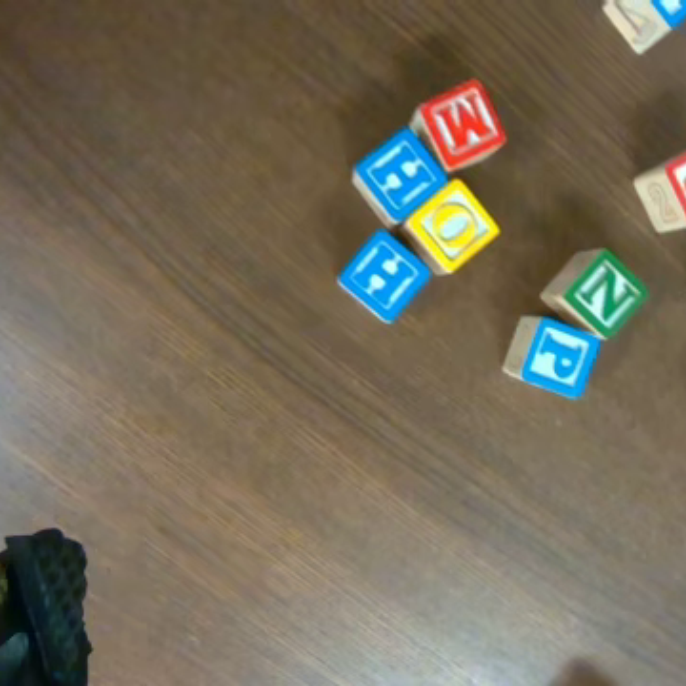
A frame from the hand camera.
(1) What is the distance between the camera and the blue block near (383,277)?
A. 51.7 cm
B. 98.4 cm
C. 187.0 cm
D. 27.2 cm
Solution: D. 27.2 cm
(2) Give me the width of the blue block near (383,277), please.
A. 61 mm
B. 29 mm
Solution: B. 29 mm
